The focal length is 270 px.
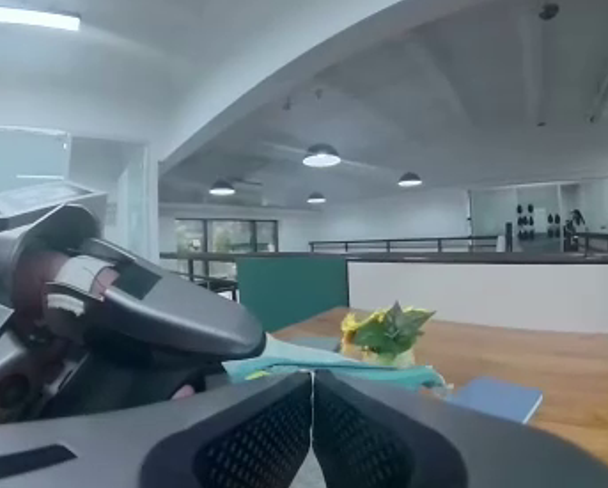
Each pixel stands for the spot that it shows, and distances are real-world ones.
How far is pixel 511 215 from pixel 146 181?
21.610 feet

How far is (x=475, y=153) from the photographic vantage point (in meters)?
4.609

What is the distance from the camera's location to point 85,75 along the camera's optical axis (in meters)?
2.171

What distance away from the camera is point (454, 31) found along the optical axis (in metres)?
2.319

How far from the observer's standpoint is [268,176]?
18.027 ft

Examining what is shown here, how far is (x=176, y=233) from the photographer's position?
5.289 metres

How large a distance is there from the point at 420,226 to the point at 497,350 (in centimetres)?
534.4

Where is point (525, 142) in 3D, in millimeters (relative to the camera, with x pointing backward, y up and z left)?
(-3986, 1927, -4218)

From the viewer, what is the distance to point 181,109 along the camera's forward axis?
2.621m

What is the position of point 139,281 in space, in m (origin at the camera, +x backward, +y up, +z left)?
(-0.114, -0.018, 0.077)

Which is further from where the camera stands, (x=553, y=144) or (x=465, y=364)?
(x=553, y=144)

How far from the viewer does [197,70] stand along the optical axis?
2.314 meters

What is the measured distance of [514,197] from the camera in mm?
4710

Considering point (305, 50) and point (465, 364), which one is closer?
point (465, 364)

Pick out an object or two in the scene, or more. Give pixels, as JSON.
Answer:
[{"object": "pouch", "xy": [339, 364]}]

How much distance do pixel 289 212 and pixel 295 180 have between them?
2.351 ft

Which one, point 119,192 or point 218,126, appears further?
point 119,192

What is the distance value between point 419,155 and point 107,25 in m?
5.472
